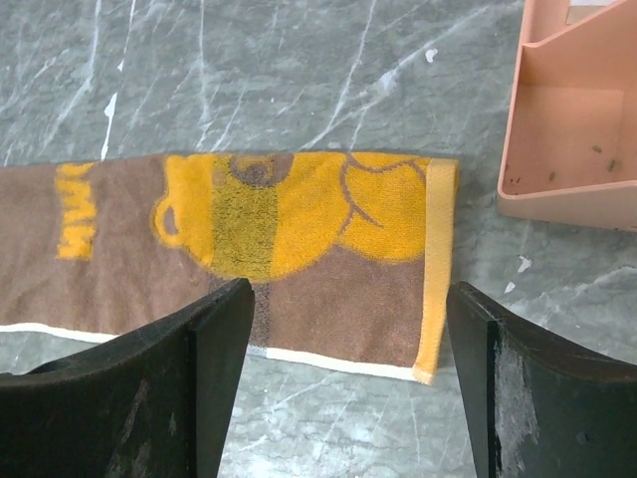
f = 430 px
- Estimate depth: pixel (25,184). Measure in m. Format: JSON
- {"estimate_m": 0.395}
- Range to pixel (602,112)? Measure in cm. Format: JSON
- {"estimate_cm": 22.8}
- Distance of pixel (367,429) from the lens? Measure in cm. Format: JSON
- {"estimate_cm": 25.5}
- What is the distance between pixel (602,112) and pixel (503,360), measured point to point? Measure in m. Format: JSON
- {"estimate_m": 0.214}
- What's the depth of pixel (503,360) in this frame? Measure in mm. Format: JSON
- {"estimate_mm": 84}
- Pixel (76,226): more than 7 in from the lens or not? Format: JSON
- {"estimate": true}
